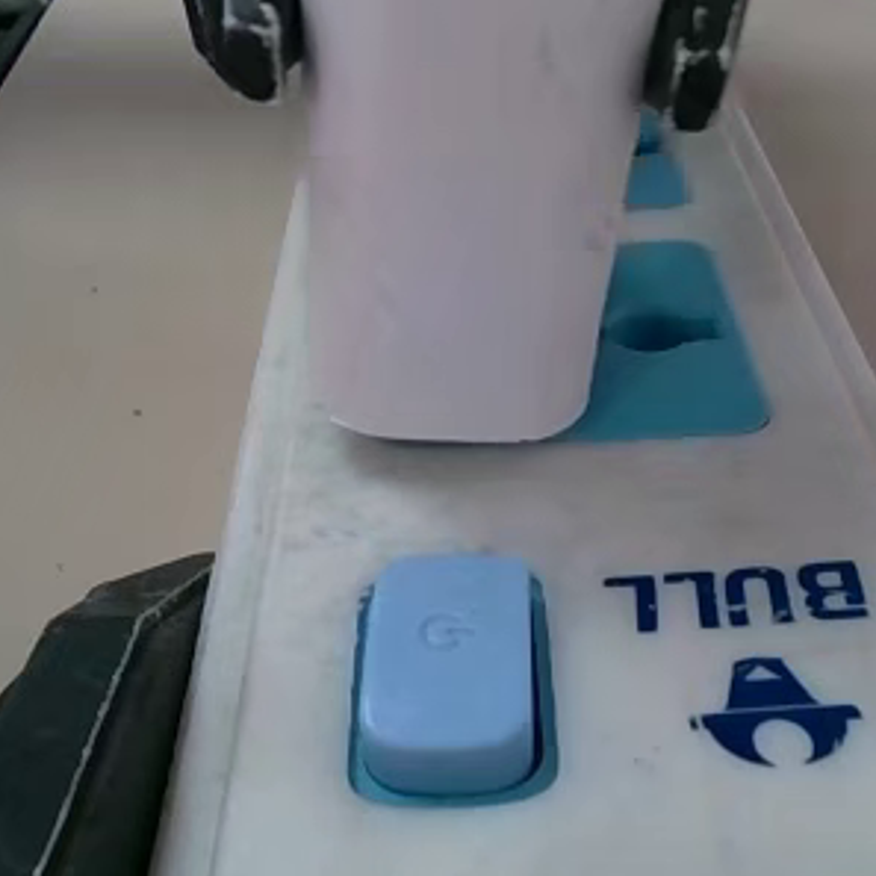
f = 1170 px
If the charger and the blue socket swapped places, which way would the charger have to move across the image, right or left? Right.
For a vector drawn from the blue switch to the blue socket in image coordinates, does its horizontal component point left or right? Right.
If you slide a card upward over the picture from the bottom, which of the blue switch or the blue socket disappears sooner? The blue switch.
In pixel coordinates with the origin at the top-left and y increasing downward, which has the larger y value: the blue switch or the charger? The blue switch.
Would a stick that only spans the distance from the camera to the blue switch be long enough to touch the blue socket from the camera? No.
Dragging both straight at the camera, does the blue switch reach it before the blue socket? Yes.
